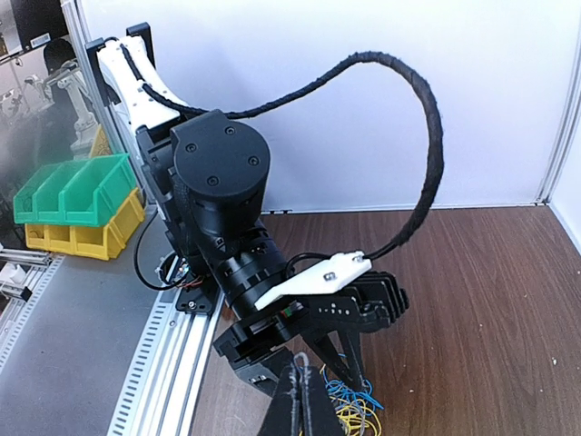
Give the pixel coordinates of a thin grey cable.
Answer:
[298,366]

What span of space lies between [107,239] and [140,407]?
34.4 cm

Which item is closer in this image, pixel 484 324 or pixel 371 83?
pixel 484 324

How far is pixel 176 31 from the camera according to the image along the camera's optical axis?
1.473 ft

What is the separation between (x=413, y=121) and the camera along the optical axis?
532mm

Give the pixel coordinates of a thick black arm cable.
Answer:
[435, 122]

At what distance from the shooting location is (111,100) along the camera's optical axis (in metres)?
0.363

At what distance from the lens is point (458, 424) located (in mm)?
289

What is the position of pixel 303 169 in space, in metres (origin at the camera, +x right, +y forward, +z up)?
(0.017, 0.620, 0.094)

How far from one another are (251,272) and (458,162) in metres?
0.542

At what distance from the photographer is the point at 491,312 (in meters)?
0.401

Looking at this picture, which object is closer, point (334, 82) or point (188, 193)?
point (188, 193)

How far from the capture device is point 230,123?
0.608 ft

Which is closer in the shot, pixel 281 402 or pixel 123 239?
pixel 281 402

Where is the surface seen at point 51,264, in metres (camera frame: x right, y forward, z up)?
(-0.605, 0.592, -0.121)

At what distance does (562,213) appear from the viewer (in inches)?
20.84

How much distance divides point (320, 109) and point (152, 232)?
442 millimetres

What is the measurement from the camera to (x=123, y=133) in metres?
0.605

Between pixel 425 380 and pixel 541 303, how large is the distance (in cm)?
25.3
